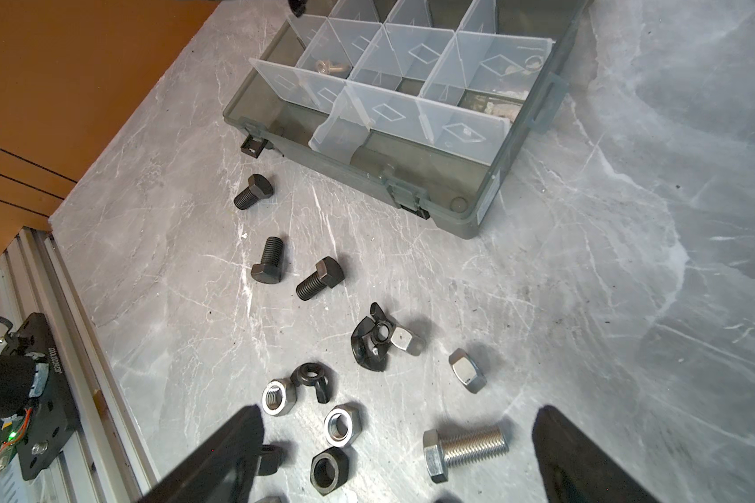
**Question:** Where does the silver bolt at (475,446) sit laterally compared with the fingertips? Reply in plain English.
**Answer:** Roughly 49 millimetres to the right for the silver bolt at (475,446).

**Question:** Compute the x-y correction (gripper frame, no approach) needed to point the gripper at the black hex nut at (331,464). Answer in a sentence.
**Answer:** The in-plane displacement from the gripper axis to the black hex nut at (331,464) amounts to 46 millimetres to the left and 142 millimetres down.

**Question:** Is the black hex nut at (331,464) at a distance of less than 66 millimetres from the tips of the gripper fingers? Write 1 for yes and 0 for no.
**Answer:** 0

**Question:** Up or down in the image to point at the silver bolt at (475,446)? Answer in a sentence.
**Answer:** Nudge it down.

